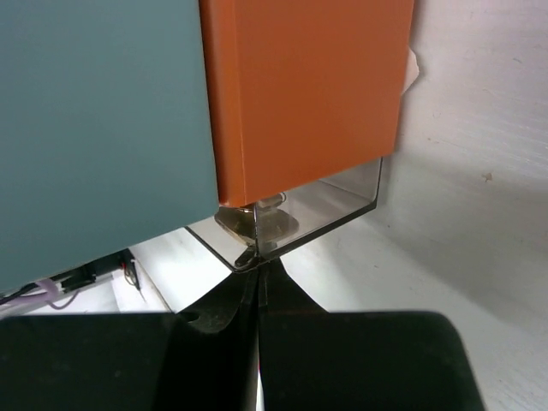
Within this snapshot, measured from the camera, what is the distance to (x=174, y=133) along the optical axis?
0.07m

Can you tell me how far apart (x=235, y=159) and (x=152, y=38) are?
3.0 cm

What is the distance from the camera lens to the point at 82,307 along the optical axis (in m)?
1.00

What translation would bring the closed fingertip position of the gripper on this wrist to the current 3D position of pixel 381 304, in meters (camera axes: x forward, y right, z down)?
(0.012, 0.056, 0.027)

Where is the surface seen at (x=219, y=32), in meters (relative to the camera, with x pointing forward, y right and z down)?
(0.068, -0.011, -0.035)

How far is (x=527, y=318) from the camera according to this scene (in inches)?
4.32

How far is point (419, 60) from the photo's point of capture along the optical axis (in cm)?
11.2

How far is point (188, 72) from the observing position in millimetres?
68

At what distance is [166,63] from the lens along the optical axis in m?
0.07

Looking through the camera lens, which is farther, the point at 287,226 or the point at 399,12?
the point at 287,226

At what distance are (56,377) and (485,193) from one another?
11.9cm

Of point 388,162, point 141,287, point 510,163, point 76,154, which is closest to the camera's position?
point 76,154

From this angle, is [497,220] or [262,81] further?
[497,220]

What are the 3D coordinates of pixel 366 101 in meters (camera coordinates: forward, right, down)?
(0.104, 0.028, -0.033)

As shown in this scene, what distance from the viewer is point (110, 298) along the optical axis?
3.502 feet

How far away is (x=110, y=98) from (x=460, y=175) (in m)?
0.11

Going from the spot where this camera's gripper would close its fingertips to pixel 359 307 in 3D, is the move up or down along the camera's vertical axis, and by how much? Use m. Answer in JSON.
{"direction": "down", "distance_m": 0.032}

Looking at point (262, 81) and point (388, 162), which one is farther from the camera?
point (388, 162)

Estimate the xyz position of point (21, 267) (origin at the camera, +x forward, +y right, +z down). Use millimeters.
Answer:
(61, -46, 11)

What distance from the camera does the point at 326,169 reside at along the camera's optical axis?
0.339ft

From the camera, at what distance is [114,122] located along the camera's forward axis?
0.06 metres

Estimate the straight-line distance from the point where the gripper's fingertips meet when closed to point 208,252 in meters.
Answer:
0.18

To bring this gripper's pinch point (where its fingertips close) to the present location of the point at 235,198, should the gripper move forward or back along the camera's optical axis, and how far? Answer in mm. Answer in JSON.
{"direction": "back", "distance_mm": 63}

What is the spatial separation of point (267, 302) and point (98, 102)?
5.7 cm

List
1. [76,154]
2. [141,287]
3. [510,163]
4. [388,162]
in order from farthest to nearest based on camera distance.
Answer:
[141,287], [388,162], [510,163], [76,154]
